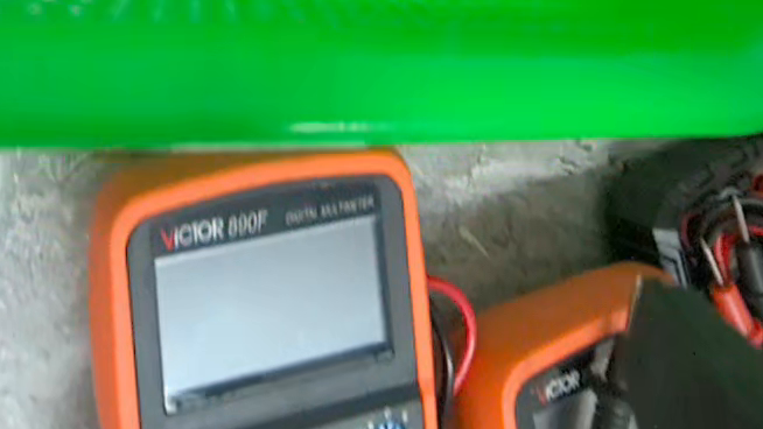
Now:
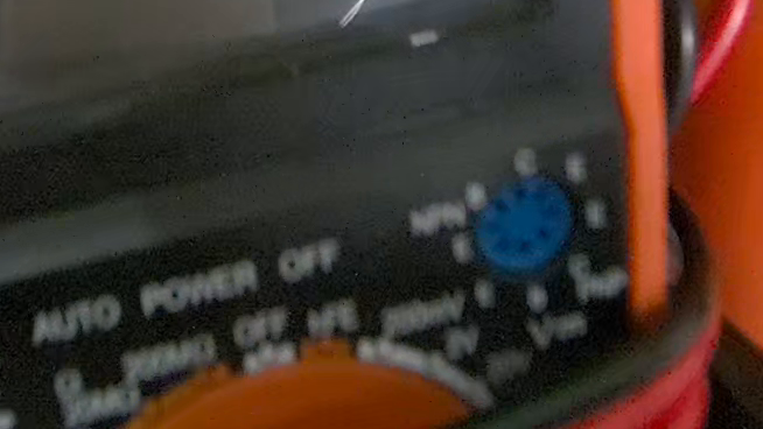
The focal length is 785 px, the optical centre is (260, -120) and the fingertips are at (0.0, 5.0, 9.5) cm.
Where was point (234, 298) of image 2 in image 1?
out of view
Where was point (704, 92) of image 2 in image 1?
[460, 384]
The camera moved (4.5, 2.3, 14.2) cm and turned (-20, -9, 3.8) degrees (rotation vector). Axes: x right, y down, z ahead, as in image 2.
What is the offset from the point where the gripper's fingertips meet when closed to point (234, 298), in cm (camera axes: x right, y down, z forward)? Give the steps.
In image 1: out of view, so can't triangulate
Depth ≈ 6.2 cm
Right of the camera ≈ -0.2 cm
Down from the camera ≈ 3.1 cm
From the fingertips = (right, down, depth) − fingertips = (-0.2, 3.1, 6.2) − (0.0, 5.0, 9.5) = (-0.2, -1.9, -3.3) cm
Would the fingertips close on that exact spot? no
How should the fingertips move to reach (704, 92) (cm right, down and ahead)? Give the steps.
In image 1: (460, 384)
Lens distortion: small
Without the rotation = (460, 384) rotated by (20, 9, -3.8) degrees = (582, 56)
Shift in x = 582 − 704 = -122 px
Pixels from centre = 582 − 260 = 322 px
Depth = (focal length × move right − pixels from centre × move ahead) / shift = (785 × 4.5 − 322 × 14.2) / (-122) = (3532.5 − 4572.4) / (-122) = -1039.9 / (-122) = 8.5 cm
Right of the camera = (x − centre x) × depth / focal length = (704 − 260) × 8.5 / 785 = 4.8 cm
Down from the camera = (y − centre y) × depth / focal length = (92 − (-120)) × 8.5 / 785 = 2.3 cm
From the fingertips = (right, down, depth) − fingertips = (4.8, 2.3, 8.5) − (0.0, 5.0, 9.5) = (4.8, -2.7, -1.0) cm
Would the fingertips close on that exact spot? no
